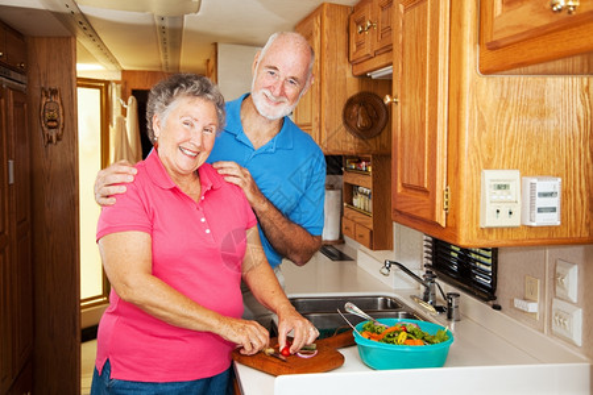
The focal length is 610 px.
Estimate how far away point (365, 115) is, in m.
2.605
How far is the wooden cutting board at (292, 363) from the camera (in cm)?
160.0
